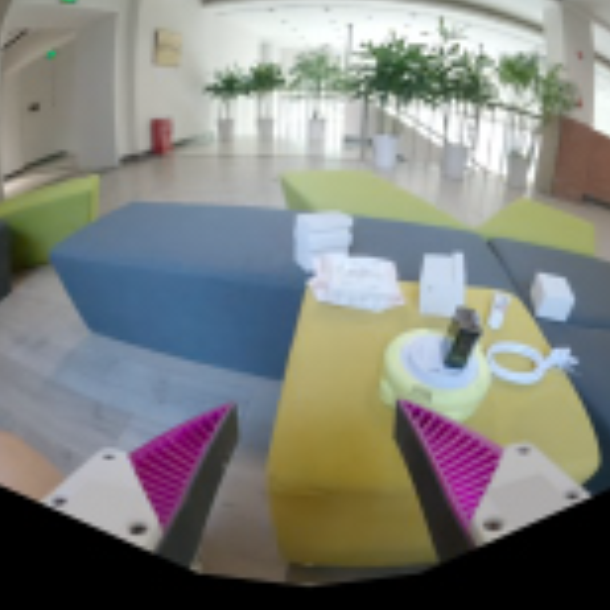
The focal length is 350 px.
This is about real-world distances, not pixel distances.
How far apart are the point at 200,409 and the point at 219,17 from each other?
23.448 ft

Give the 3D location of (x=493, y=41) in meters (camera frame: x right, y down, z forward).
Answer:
(3.609, -4.891, 4.338)

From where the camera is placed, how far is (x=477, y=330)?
328mm

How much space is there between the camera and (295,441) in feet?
1.132

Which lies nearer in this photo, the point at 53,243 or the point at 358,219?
the point at 358,219

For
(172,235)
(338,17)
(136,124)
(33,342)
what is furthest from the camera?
(338,17)

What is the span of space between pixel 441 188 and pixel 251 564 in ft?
11.835

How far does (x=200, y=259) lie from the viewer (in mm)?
783

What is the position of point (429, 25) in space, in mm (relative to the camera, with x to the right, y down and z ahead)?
(2378, -5203, 4597)

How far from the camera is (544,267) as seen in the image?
2.617 feet

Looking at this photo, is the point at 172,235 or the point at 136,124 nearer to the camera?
the point at 172,235

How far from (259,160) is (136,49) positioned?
8.380ft

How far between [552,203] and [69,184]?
4636 mm

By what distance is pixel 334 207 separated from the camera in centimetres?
115.6

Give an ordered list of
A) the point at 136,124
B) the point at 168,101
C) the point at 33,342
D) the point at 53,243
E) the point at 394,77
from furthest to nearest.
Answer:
the point at 168,101 → the point at 136,124 → the point at 394,77 → the point at 53,243 → the point at 33,342

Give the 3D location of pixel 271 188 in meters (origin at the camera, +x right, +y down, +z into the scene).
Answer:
(-0.316, -1.077, 3.077)

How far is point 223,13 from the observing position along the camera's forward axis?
4.909 meters

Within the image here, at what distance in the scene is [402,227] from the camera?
98.0 cm

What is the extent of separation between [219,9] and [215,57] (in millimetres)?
1068

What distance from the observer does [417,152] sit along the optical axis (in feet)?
14.505

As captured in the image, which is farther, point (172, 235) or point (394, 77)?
point (394, 77)

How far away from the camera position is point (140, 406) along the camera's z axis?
2.767 feet

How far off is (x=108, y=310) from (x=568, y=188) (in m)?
5.184
